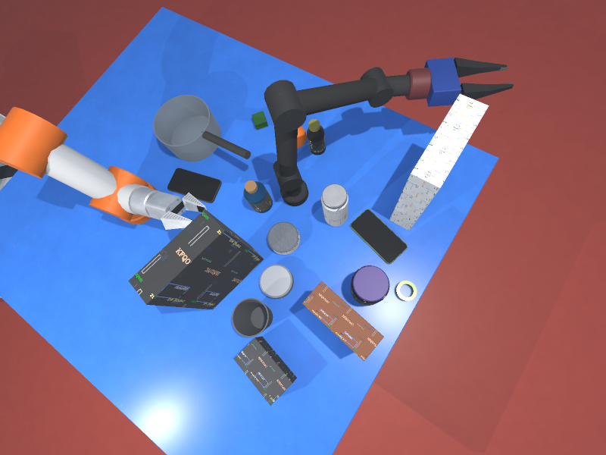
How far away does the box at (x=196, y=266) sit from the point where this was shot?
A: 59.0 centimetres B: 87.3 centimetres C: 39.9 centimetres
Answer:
A
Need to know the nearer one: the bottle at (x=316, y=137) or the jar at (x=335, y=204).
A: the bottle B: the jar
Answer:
B
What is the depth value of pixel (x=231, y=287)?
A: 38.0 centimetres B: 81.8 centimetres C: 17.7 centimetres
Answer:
B
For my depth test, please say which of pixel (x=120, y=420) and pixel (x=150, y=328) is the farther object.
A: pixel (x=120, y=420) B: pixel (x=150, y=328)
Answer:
A
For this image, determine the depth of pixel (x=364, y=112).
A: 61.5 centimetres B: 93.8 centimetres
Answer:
B
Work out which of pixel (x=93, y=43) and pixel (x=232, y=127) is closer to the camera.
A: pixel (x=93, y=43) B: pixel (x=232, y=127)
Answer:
B
